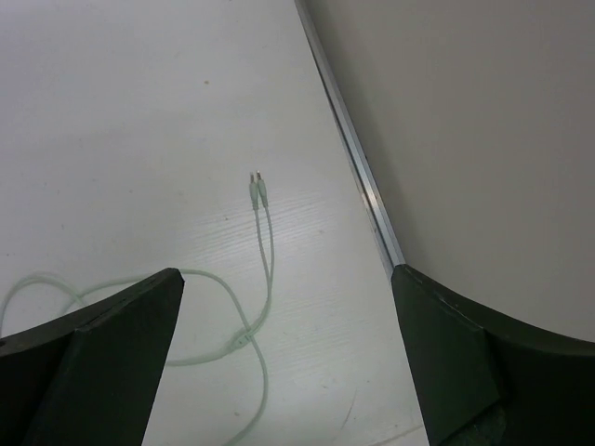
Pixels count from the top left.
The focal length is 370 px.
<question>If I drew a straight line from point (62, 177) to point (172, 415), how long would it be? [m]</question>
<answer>0.315 metres</answer>
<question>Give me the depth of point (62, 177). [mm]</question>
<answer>453 millimetres</answer>
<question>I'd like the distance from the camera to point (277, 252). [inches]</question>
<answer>18.3 inches</answer>
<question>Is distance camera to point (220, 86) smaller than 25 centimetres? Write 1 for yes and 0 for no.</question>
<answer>0</answer>
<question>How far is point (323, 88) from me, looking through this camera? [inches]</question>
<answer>20.9 inches</answer>
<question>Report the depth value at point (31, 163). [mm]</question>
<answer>452 millimetres</answer>
